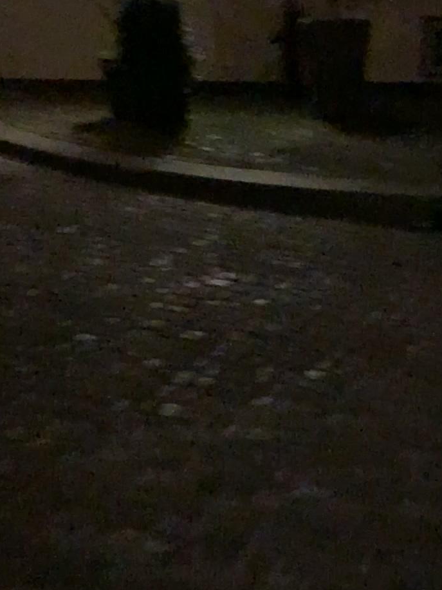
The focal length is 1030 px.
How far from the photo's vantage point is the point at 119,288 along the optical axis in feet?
14.1

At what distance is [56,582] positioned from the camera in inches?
89.6

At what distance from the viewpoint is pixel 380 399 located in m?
3.18

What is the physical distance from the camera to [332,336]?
12.2ft

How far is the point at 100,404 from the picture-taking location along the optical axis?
320 cm

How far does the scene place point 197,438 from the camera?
296 centimetres

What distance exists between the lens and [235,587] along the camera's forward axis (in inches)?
88.4

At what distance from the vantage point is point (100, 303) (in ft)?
13.5

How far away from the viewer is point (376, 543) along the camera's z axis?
239 centimetres
